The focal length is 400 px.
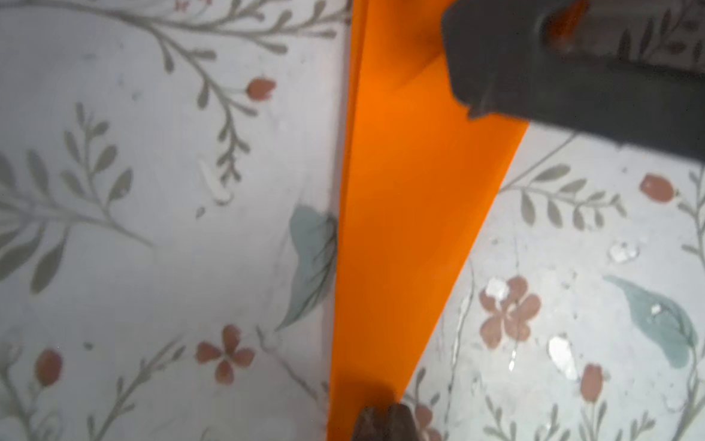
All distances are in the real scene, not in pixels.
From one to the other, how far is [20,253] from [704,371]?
6.68 inches

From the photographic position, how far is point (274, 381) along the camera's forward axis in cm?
10.0

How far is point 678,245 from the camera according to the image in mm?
97

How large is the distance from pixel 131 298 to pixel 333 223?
0.157 ft

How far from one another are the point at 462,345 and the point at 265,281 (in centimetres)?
5.0

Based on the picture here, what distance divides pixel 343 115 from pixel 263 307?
46 millimetres

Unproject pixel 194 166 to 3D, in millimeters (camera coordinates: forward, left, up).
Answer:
(94, 35, 12)

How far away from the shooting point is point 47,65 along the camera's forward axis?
9.1 cm

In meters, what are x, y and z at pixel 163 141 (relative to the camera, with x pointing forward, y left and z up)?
(0.093, 0.041, 0.017)

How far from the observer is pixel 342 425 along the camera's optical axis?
10.0 cm

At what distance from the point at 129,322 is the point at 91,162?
34 millimetres

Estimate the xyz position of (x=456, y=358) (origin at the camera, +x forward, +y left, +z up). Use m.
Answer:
(0.100, -0.026, -0.032)

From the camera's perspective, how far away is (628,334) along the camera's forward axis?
10.0 cm

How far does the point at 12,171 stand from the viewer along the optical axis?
0.093 m

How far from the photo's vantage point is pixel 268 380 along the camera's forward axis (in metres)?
0.100

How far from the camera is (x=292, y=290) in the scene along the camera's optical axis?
97mm

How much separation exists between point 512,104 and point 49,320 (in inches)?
4.17

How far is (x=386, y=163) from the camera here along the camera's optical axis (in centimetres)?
9.3
